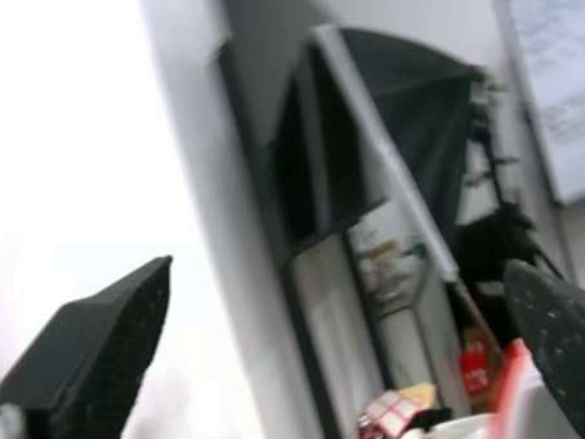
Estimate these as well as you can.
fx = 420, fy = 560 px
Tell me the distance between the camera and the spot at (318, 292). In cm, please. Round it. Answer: 116 cm
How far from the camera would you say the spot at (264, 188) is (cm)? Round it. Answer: 82 cm
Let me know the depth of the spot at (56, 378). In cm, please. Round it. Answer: 7 cm
